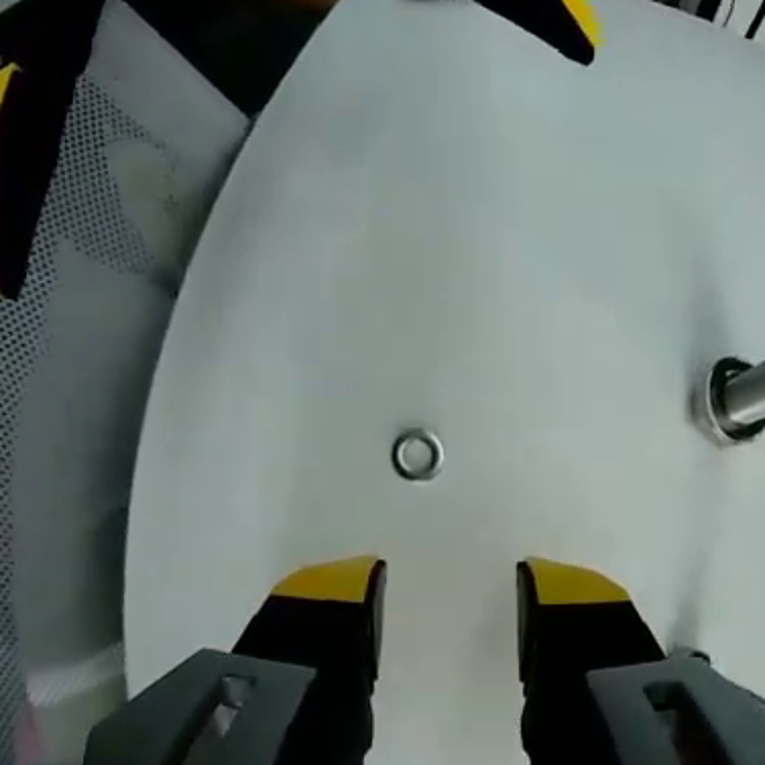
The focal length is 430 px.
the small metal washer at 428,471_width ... 2 cm
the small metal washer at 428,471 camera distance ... 15 cm
